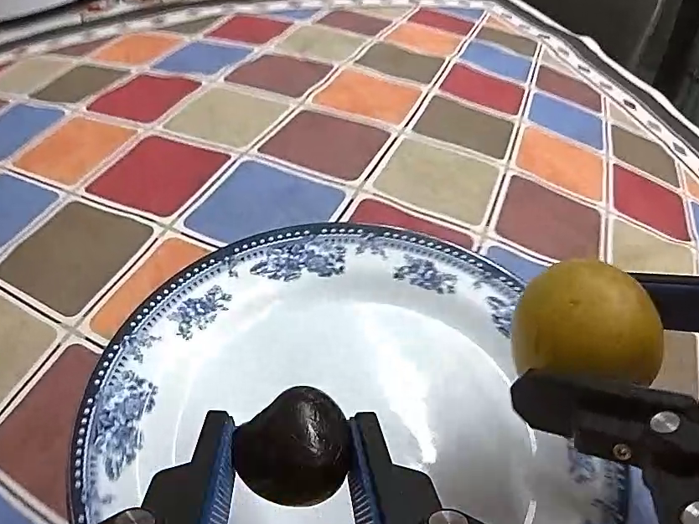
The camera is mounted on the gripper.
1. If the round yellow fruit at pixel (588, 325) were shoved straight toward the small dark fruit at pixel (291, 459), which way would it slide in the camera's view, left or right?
Left.
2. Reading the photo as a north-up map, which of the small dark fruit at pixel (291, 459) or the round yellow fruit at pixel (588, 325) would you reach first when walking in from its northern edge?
The round yellow fruit.
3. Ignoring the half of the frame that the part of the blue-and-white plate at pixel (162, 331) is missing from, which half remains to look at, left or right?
Left.
